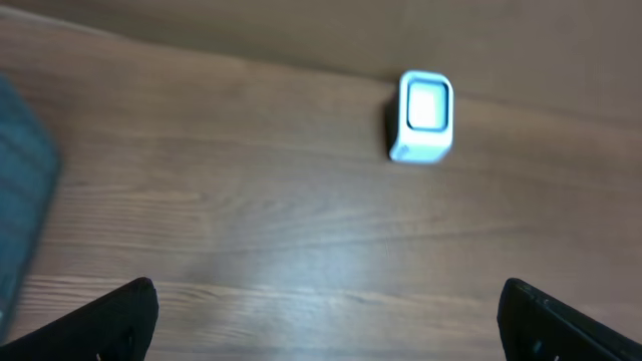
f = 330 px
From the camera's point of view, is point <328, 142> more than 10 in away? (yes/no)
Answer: Yes.
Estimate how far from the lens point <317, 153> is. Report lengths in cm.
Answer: About 52.2 cm.
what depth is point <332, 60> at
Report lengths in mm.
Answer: About 573 mm.
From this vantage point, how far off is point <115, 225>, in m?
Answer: About 0.425 m.
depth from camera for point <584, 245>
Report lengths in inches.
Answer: About 21.9 in.
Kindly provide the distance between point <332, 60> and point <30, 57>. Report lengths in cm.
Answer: About 46.7 cm.
